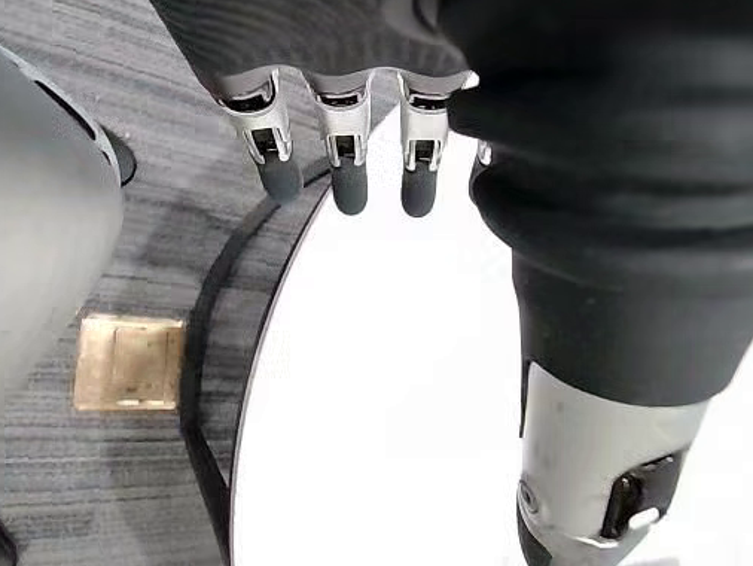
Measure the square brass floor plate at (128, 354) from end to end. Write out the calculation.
Real span ≈ 10.8 cm
Edges: (125, 410), (131, 318)
Span in pixels = √((131 − 125)² + (410 − 318)²) = 92 px
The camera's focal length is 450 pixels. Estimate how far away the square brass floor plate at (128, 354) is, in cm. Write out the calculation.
Distance from the camera = focal length × real span ÷ span in pixels = 450 × 10.8 ÷ 92 = 52.8 cm
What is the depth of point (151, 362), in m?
0.534
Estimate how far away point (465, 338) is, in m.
0.310
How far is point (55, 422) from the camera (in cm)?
50.0
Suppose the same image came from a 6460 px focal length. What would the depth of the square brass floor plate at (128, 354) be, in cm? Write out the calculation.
Distance from the camera = focal length × real span ÷ span in pixels = 6460 × 10.8 ÷ 92 = 758.3 cm
